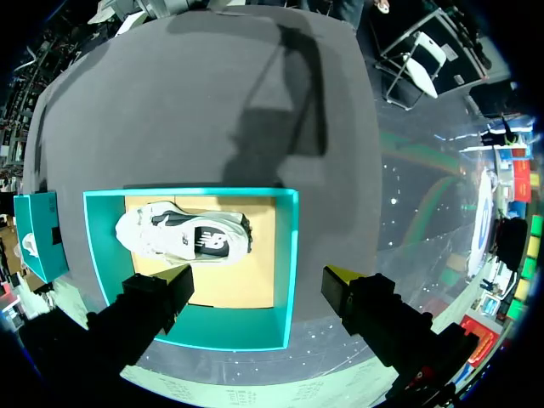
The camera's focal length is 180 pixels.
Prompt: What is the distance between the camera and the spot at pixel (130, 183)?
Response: 13.2 in

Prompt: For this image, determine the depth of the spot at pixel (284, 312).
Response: 10.7 in

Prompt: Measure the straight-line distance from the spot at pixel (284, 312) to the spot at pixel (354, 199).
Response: 11.7 in

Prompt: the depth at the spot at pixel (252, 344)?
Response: 10.5 in

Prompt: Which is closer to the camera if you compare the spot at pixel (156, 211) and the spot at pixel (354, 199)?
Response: the spot at pixel (156, 211)

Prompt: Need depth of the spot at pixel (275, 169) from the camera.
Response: 14.5 in

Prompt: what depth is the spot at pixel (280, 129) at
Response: 14.3 in

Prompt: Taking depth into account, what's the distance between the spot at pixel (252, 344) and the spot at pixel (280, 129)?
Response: 17.4 in

